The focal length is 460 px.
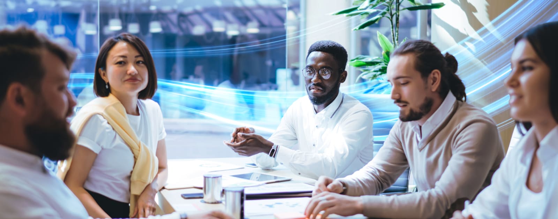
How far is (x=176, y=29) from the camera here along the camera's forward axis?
510 cm

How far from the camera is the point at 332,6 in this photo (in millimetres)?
4738

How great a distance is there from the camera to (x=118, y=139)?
2006mm

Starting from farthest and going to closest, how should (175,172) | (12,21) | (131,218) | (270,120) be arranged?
(270,120) → (12,21) → (175,172) → (131,218)

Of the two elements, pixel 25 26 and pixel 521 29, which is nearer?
pixel 25 26

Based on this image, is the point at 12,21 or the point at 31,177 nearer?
the point at 31,177

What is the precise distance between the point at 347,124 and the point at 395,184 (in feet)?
1.45

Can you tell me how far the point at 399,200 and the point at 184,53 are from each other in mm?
3852

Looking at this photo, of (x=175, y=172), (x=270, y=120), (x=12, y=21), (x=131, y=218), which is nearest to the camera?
(x=131, y=218)

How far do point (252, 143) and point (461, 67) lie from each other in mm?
2345

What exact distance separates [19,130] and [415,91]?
1.43m

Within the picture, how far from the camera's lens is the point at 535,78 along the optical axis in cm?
122

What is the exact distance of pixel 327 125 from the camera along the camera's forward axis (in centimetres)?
288

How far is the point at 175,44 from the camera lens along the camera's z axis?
16.5ft

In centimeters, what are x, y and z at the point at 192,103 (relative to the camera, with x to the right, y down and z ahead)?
(-95, -7, 506)

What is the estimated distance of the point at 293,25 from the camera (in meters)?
4.90

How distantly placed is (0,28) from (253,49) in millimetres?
4129

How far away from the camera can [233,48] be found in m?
5.21

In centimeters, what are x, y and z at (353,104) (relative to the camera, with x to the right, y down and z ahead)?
(46, -3, 286)

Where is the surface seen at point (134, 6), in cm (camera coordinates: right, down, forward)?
(-150, -107, 479)

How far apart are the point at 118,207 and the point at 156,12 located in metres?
3.34

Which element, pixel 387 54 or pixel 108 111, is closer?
pixel 108 111

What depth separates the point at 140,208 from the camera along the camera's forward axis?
2014mm
